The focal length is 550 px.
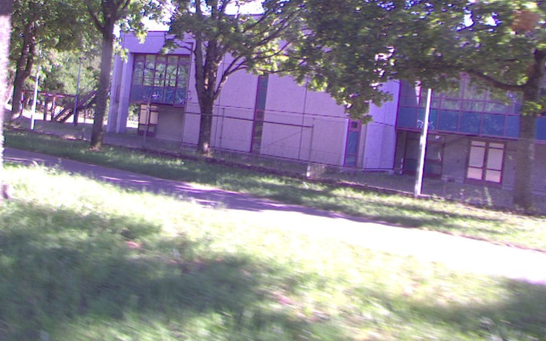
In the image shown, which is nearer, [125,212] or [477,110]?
[125,212]

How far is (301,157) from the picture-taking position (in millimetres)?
29759

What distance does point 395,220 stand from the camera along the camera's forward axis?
963cm

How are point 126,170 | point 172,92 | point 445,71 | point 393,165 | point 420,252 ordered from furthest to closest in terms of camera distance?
point 172,92
point 393,165
point 445,71
point 126,170
point 420,252

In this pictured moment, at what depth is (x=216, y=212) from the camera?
7.83m

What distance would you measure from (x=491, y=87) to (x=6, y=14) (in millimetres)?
13829

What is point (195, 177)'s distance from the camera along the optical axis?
1203 centimetres

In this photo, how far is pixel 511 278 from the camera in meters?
6.22

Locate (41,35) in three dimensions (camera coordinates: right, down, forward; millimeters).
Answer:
(-11742, -6535, 26832)

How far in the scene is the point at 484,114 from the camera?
30.1 meters

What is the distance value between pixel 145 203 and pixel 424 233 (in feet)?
14.0

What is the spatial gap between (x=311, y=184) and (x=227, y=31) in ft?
17.5

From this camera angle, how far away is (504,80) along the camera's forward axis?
1628cm

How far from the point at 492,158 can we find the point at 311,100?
1107cm

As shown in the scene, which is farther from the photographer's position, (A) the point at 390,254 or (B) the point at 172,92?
(B) the point at 172,92

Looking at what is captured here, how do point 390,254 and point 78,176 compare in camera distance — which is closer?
point 390,254

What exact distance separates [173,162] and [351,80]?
20.3 ft

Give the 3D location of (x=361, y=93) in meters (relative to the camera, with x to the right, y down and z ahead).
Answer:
(2.80, -2.37, 17.66)

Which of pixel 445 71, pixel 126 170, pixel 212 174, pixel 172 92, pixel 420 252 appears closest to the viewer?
pixel 420 252

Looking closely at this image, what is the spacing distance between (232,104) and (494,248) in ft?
81.2

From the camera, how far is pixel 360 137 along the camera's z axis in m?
29.0

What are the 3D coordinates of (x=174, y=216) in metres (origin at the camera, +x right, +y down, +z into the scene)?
(-1.29, 0.58, 7.15)

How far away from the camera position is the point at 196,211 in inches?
296
